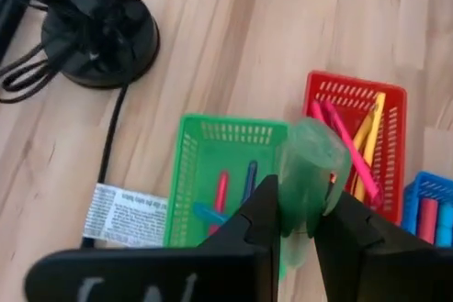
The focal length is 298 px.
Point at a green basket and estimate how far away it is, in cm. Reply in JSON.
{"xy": [204, 170], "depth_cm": 34.2}
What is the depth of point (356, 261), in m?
0.063
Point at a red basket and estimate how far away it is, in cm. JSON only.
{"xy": [392, 96], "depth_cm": 33.7}
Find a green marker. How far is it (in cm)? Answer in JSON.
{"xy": [310, 174], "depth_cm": 7.2}
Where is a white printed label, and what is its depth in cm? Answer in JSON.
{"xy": [125, 215], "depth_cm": 32.1}
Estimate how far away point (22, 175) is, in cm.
32.3
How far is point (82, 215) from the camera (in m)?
0.319
